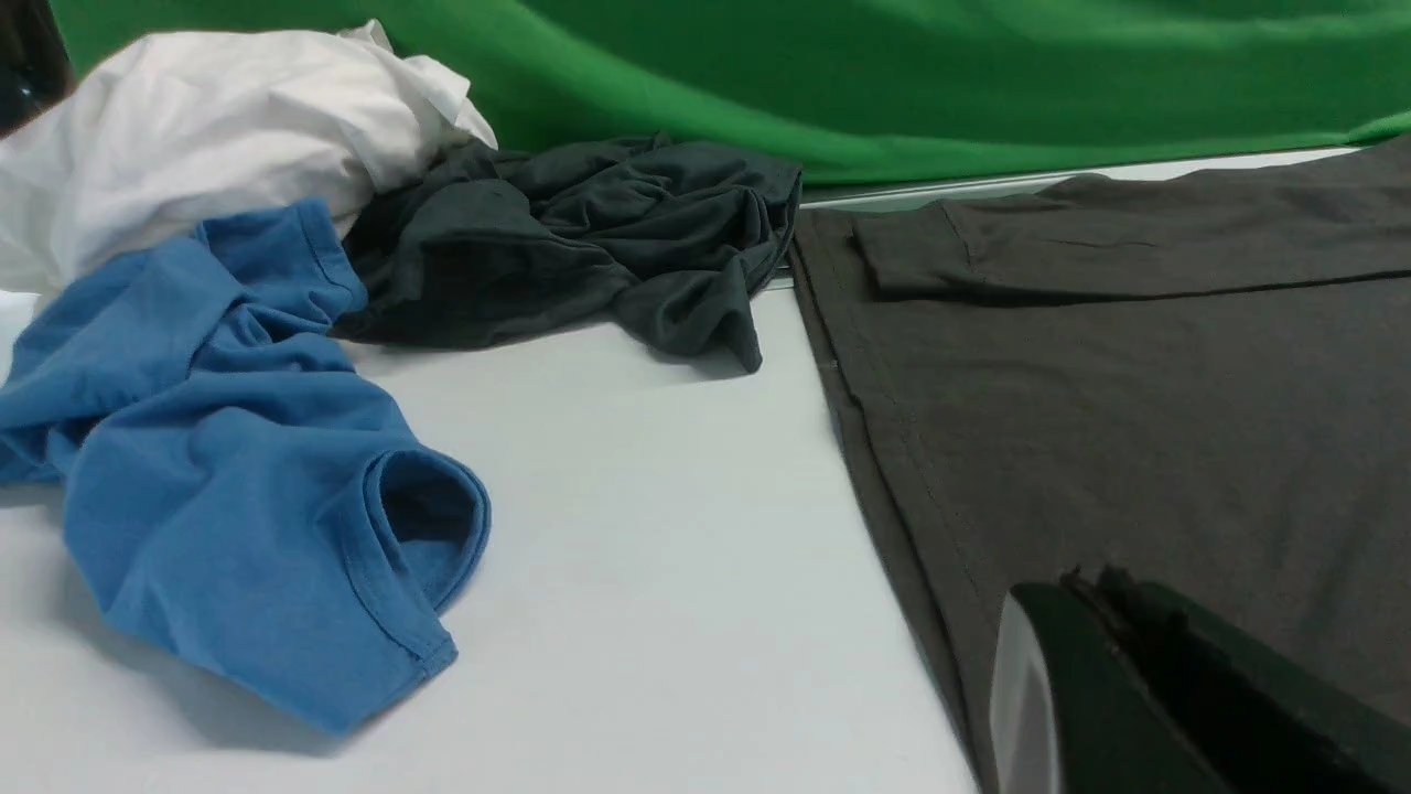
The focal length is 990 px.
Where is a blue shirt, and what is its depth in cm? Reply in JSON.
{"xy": [243, 486], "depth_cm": 34.8}
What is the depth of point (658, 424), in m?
0.445
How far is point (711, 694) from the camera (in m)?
0.317
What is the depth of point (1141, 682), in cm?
9.3
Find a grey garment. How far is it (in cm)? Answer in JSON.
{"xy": [573, 243], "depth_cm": 50.5}
